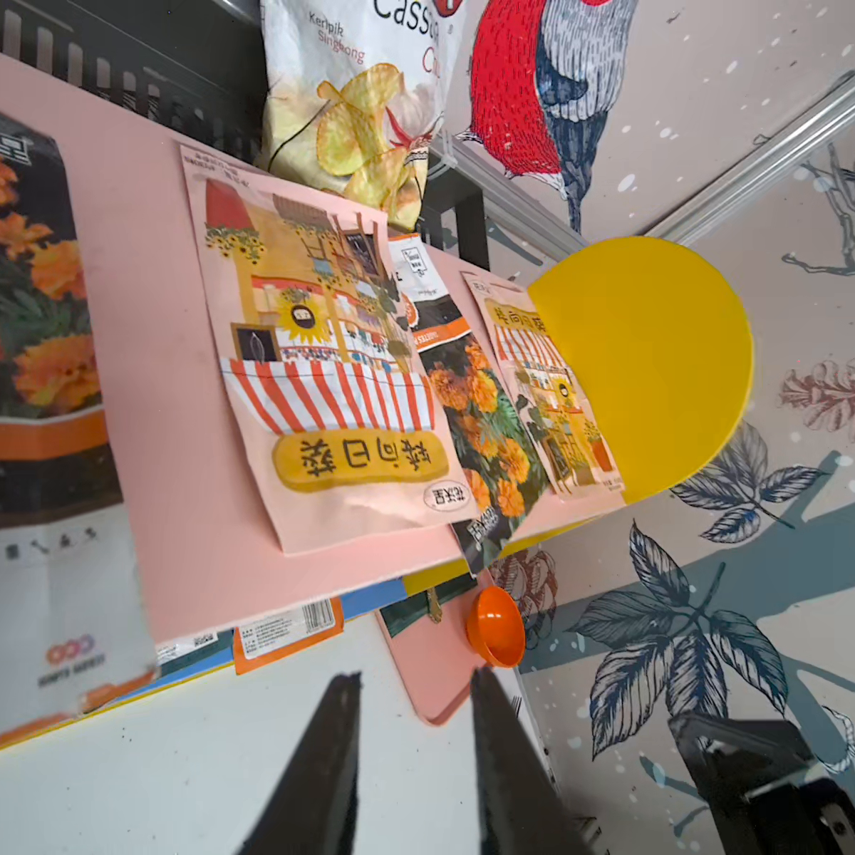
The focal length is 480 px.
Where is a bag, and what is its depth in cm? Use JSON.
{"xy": [335, 405], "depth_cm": 19.8}
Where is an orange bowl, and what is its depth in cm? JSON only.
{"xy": [492, 615], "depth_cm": 77.4}
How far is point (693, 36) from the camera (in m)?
0.485
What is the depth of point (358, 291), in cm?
24.3
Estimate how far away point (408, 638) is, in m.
0.687
